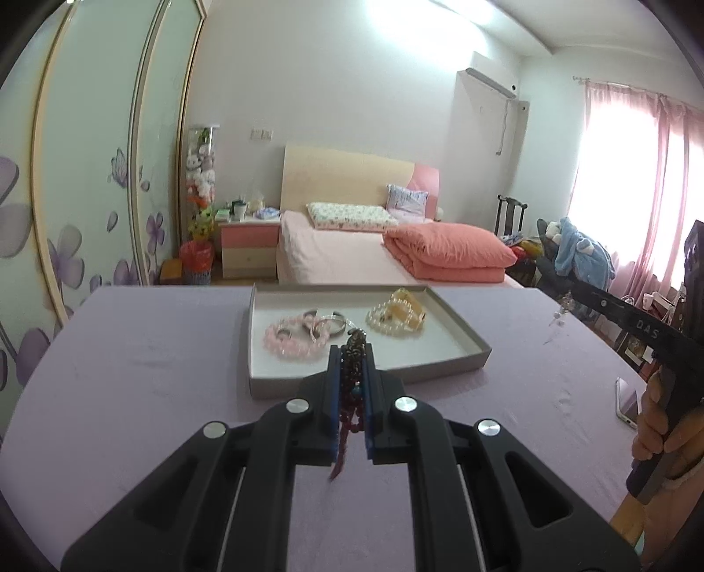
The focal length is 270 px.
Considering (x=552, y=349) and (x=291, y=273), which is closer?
(x=552, y=349)

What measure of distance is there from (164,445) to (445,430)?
0.880 feet

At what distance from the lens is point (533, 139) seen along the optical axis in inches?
90.37

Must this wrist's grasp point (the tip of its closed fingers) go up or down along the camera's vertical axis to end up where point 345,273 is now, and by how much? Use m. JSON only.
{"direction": "up", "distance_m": 0.103}

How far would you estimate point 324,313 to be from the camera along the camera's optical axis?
1.448 feet

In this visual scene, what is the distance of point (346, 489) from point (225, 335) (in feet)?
0.864

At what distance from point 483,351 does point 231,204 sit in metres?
2.218

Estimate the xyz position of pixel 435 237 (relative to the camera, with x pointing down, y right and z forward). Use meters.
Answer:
(-0.265, 0.451, 1.385)

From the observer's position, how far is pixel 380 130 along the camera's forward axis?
2.139 m

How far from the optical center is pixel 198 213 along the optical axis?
5.956 ft

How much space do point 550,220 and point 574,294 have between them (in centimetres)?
292.0

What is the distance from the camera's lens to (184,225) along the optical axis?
6.260 feet

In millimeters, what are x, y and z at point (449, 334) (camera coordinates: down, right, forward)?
(81, 168, 437)

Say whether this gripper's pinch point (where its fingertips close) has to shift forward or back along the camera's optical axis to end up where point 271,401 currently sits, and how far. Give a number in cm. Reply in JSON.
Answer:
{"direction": "forward", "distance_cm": 14.0}

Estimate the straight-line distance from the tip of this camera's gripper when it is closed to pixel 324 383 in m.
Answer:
0.046

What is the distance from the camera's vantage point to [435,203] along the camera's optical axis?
2.504 metres

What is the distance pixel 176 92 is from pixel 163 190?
0.775 m

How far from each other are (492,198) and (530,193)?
504 millimetres

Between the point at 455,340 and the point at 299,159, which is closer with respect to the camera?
the point at 455,340

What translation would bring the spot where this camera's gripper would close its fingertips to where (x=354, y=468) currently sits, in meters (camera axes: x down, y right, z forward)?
(0.136, 0.003, 0.082)

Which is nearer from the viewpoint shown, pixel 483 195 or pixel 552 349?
pixel 552 349

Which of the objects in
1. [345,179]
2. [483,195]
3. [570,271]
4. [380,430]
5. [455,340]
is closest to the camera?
[380,430]

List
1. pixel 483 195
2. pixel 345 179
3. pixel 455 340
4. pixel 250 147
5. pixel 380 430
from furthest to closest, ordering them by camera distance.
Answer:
pixel 483 195
pixel 345 179
pixel 250 147
pixel 455 340
pixel 380 430

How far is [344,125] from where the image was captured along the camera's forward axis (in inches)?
79.93

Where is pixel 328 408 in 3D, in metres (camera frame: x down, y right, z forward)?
(0.035, -0.006, 0.072)

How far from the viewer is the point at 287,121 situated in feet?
6.156

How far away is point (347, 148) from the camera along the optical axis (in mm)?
2140
